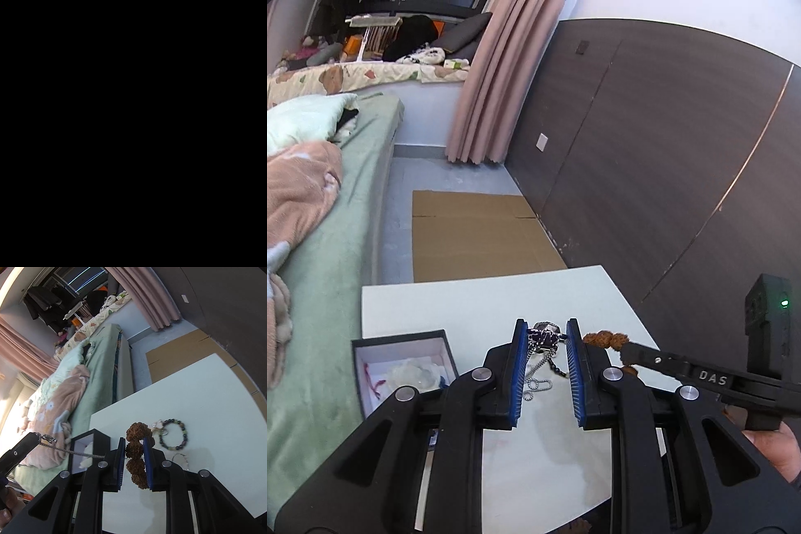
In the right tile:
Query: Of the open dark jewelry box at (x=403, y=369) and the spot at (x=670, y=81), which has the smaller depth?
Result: the open dark jewelry box at (x=403, y=369)
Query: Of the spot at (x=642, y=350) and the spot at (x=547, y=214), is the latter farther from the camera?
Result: yes
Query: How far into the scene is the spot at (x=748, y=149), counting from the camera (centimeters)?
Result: 44.7 centimeters
